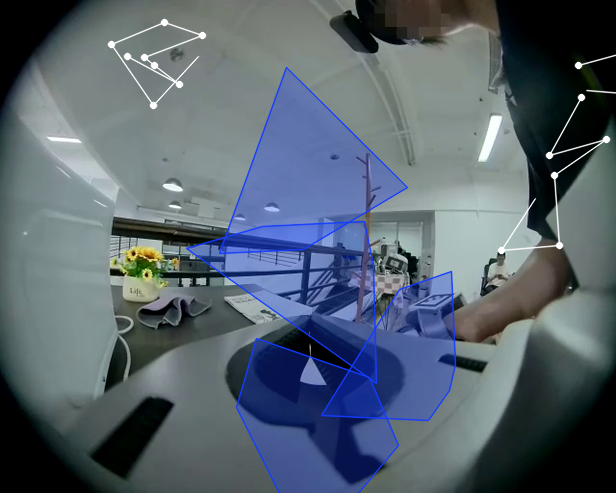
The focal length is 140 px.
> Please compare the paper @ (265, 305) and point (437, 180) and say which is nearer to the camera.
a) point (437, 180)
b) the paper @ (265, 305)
b)
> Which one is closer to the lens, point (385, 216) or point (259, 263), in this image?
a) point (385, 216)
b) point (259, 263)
a)
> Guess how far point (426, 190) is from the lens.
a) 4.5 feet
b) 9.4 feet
b)
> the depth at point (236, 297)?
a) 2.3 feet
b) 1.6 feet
b)
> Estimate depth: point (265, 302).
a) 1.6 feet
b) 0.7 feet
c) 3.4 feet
a)
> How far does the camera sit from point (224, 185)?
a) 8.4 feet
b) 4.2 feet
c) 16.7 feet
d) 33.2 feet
c)
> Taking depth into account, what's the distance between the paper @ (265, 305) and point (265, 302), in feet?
0.1 feet
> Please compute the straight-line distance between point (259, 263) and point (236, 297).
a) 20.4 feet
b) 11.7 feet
a)
